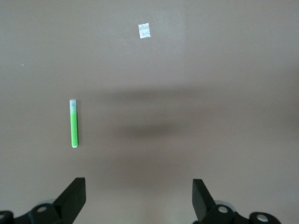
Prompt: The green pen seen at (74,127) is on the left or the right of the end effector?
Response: left

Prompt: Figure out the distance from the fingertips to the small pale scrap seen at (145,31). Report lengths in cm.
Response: 34.6 centimeters

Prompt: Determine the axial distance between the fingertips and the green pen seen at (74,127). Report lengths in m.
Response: 0.308 meters

